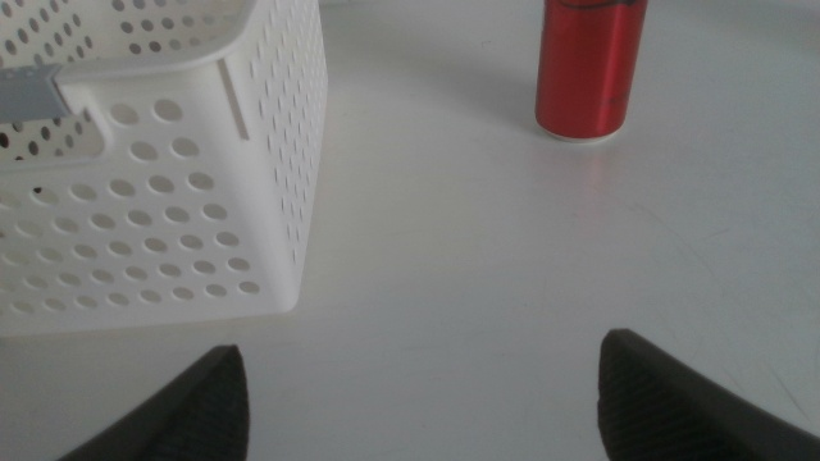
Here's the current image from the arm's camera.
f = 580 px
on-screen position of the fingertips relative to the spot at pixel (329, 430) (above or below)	above
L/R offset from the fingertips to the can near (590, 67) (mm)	right by 99
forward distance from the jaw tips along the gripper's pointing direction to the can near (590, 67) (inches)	9.5
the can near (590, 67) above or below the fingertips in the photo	above
